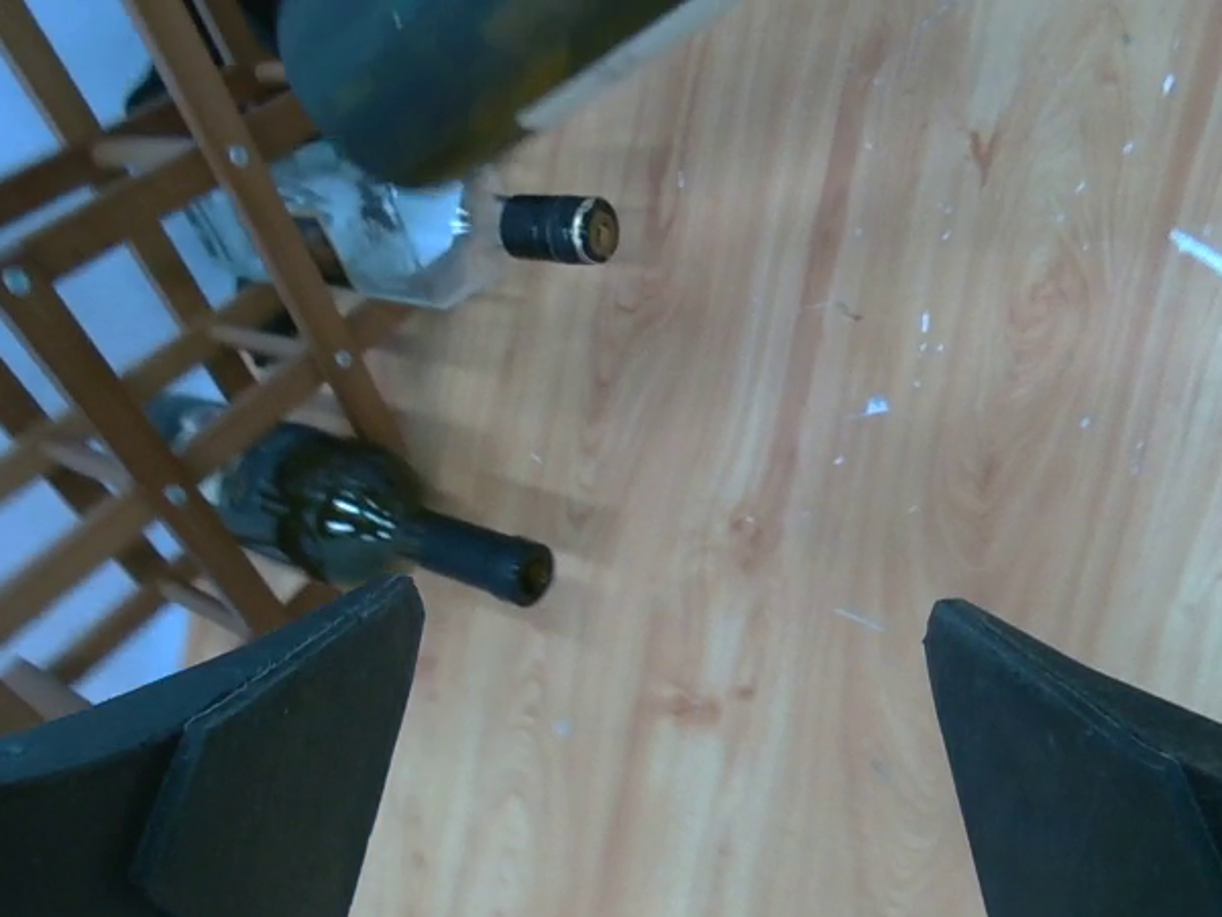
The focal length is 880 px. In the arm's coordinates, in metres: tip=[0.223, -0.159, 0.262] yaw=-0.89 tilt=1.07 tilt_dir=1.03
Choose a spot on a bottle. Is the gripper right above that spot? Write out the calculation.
Bottle: pixel (314, 498)
Going straight down, the gripper lands at: (996, 596)
Gap right in the picture ≈ -0.289 m
Gap up in the picture ≈ 0.040 m
Picture right, in the arm's axes = (cos(yaw), sin(yaw)) = (cos(-0.89), sin(-0.89)) = (0.629, -0.777)
Picture up, in the arm's axes = (-sin(yaw), cos(yaw)) = (0.777, 0.629)
Move = gap right × picture right + gap up × picture up = -0.289 × (0.629, -0.777) + 0.040 × (0.777, 0.629) = (-0.151, 0.250) m
Target = tip + move = (0.223, -0.159) + (-0.151, 0.250) = (0.072, 0.091) m
Distance to move = √((-0.151)² + 0.250²) = 0.292 m
Lined up (within 0.02 m)? 0.292 ≥ 0.02, so no
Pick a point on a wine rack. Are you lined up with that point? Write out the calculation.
Wine rack: pixel (194, 143)
Going straight down, the gripper lands at: (996, 596)
Gap right in the picture ≈ -0.283 m
Gap up in the picture ≈ 0.184 m
Picture right, in the arm's axes = (cos(yaw), sin(yaw)) = (cos(-0.89), sin(-0.89)) = (0.629, -0.777)
Picture up, in the arm's axes = (-sin(yaw), cos(yaw)) = (0.777, 0.629)
Move = gap right × picture right + gap up × picture up = -0.283 × (0.629, -0.777) + 0.184 × (0.777, 0.629) = (-0.035, 0.336) m
Target = tip + move = (0.223, -0.159) + (-0.035, 0.336) = (0.188, 0.177) m
Distance to move = √((-0.035)² + 0.336²) = 0.338 m
Lined up (within 0.02 m)? 0.338 ≥ 0.02, so no
